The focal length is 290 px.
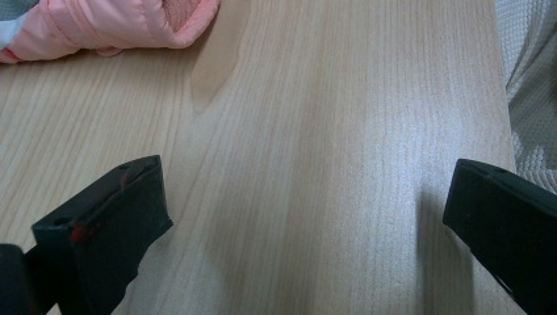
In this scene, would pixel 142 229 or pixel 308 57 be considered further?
pixel 308 57

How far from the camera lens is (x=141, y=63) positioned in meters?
0.148

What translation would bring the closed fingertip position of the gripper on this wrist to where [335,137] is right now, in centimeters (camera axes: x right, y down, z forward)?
(1.3, -1.0, 0.5)

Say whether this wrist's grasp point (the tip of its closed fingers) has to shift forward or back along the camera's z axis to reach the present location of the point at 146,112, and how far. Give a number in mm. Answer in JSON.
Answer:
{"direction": "forward", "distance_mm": 24}

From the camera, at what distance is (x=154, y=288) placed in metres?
0.105

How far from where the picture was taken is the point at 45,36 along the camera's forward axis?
13.9 centimetres

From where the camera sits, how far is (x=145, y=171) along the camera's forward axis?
8.2cm

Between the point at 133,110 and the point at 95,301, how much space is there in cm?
9.8

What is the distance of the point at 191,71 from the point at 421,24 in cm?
11.1

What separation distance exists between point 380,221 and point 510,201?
0.150ft

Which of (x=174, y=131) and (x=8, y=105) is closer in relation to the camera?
(x=174, y=131)

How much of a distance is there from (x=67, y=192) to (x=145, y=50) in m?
0.080

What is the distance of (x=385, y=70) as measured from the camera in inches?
4.93

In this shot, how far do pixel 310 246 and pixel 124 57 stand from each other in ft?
0.449

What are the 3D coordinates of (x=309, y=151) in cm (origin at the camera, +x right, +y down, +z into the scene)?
(1.3, -0.3, 11.6)

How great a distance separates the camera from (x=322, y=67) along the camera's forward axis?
0.428 ft

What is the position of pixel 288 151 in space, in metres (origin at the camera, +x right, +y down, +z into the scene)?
(0.004, -0.003, 0.118)

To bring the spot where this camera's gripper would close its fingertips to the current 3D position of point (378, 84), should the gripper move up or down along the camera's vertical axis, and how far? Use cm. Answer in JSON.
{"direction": "up", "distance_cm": 3.4}

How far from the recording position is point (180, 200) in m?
0.117

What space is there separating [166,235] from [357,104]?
9.5 cm

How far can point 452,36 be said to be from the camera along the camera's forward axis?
0.127 metres

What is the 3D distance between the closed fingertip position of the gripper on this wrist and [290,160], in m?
0.007

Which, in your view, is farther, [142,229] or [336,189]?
[336,189]

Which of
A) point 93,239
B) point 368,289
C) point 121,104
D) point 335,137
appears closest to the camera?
point 93,239

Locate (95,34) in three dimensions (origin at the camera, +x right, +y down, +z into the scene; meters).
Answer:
(-0.087, -0.058, 0.134)

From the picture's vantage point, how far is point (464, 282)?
3.63 inches

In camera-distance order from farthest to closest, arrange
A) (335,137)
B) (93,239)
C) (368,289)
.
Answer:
(335,137), (368,289), (93,239)
